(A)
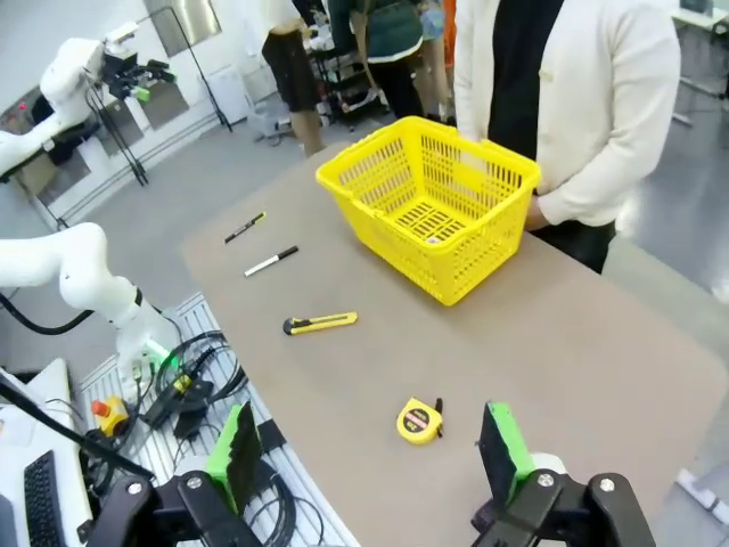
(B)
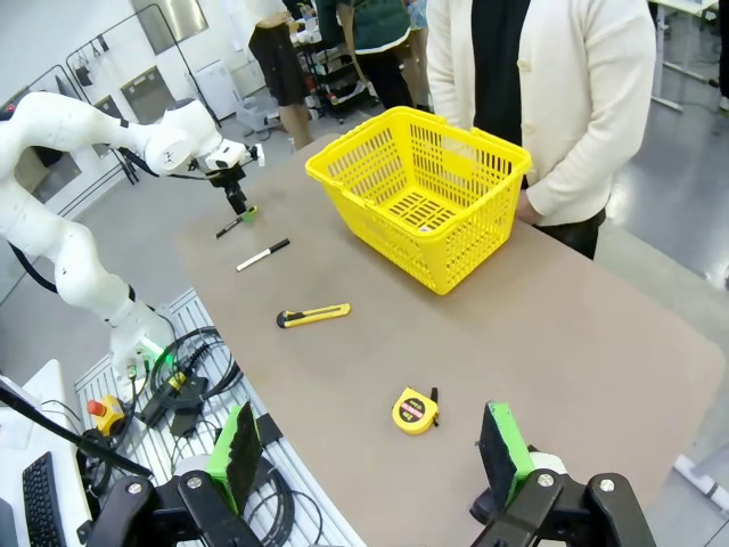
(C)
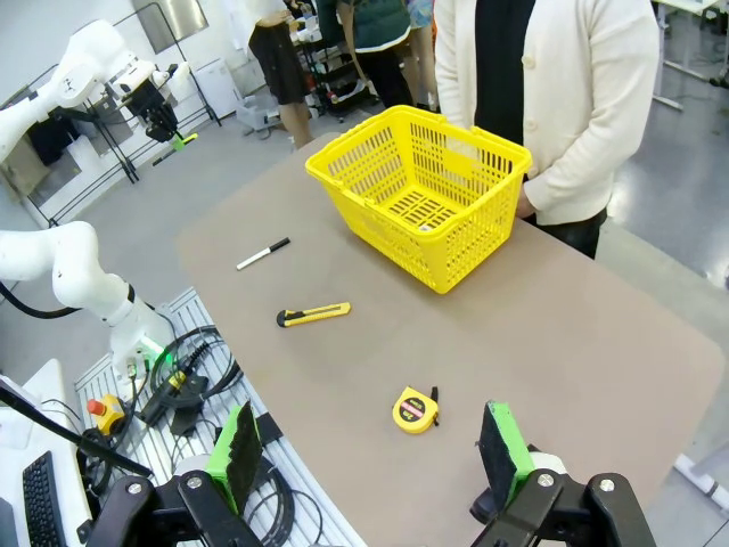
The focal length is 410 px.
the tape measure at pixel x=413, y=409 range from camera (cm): 57.5
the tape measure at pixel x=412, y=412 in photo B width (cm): 6.7
